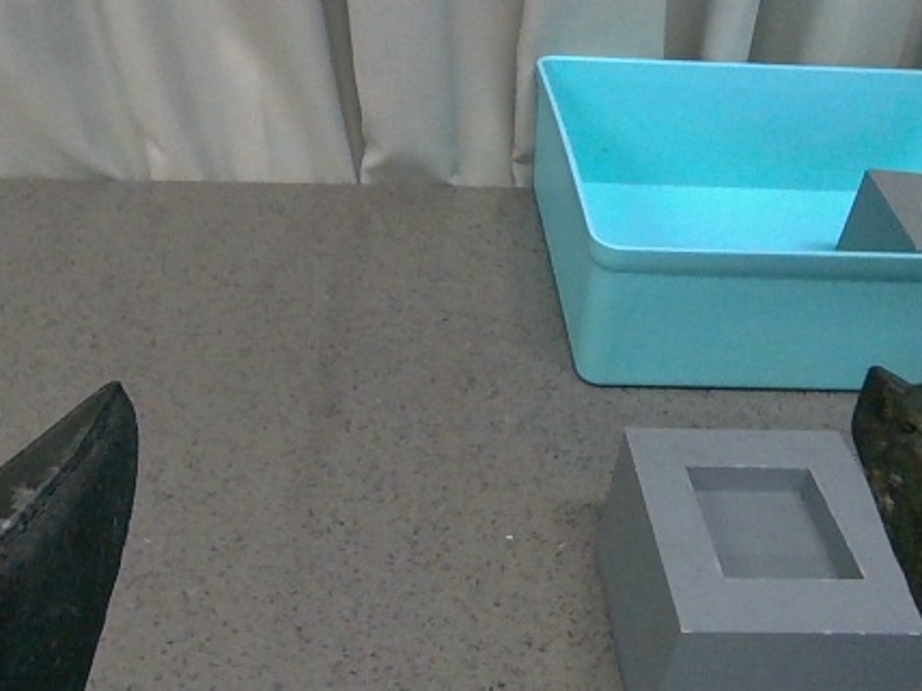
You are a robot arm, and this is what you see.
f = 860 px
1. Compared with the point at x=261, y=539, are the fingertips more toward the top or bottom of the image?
top
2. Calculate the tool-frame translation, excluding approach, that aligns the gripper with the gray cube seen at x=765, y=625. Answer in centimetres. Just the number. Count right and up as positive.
10.7, -17.8
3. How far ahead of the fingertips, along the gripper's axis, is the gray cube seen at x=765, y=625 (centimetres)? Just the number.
9.9
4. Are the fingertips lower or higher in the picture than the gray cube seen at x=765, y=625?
higher
